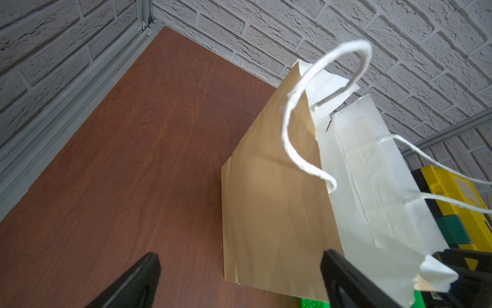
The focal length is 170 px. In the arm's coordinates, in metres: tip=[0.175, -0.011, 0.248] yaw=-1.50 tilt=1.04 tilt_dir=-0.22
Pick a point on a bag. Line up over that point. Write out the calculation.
Bag: at (289, 217)
Where the gripper would land: (179, 257)
Gap right in the picture ≈ 0.067 m
Gap up in the picture ≈ 0.029 m
Picture right, in the arm's axes = (cos(yaw), sin(yaw)) = (cos(-1.50), sin(-1.50)) = (0.071, -0.997)
Picture up, in the arm's axes = (-sin(yaw), cos(yaw)) = (0.997, 0.071)
Move = gap right · picture right + gap up · picture up = 0.067 · (0.071, -0.997) + 0.029 · (0.997, 0.071) = (0.034, -0.065) m
Goal = tip + move = (0.175, -0.011) + (0.034, -0.065) = (0.209, -0.076) m
Length of the move = √(0.034² + (-0.065)²) = 0.073 m
Lined up before the move (within 0.02 m)? 0.073 ≥ 0.02, so no
